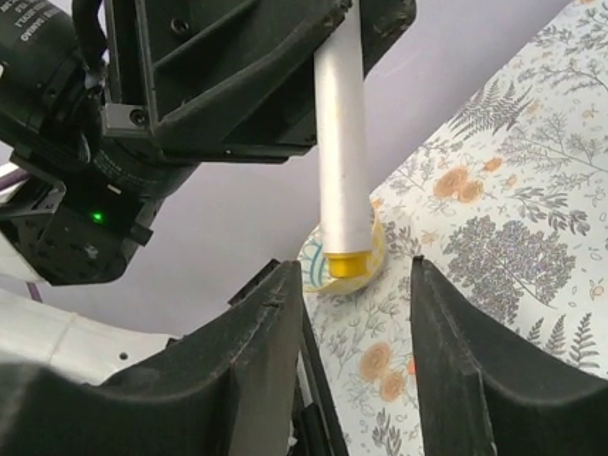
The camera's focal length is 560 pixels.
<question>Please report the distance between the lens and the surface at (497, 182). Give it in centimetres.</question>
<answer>approx. 55.2 cm</answer>
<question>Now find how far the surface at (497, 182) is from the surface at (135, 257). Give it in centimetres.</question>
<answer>approx. 48.7 cm</answer>
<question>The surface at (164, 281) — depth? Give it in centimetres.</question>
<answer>approx. 80.1 cm</answer>
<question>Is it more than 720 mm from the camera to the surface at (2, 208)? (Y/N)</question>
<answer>N</answer>
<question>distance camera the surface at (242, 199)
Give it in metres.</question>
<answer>approx. 0.764 m</answer>
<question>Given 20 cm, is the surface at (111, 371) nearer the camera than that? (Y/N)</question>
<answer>N</answer>
